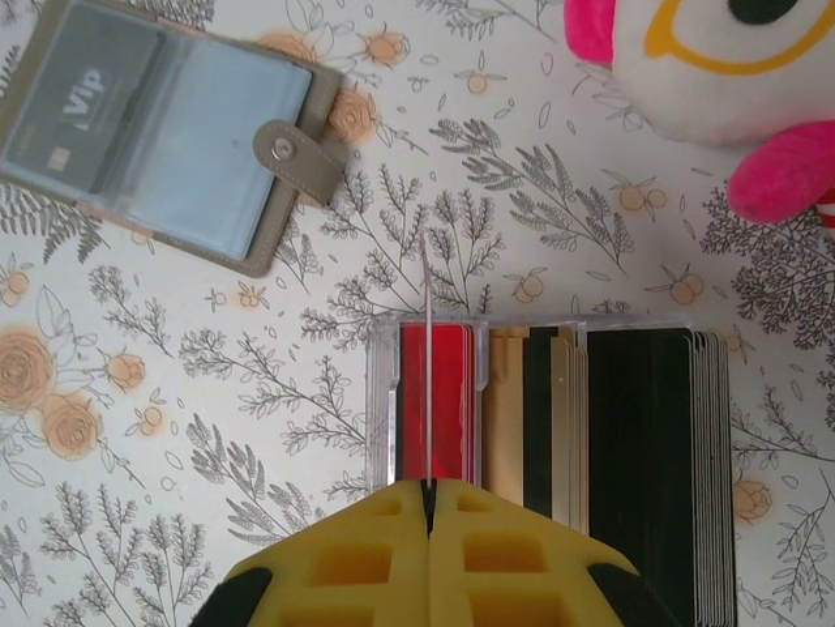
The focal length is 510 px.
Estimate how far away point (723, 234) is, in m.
0.23
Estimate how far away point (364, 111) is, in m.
0.24
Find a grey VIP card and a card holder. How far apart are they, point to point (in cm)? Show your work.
Grey VIP card: at (99, 64), depth ≈ 24.5 cm
Card holder: at (175, 131), depth ≈ 24.0 cm
Offset in the image plane ≈ 5.3 cm
Depth offset = 24.5 − 24.0 = 0.5 cm
Distance = √(offset in the image plane² + depth offset²) = √(5.3² + 0.5²) = 5.3 cm
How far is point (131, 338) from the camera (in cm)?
24.4
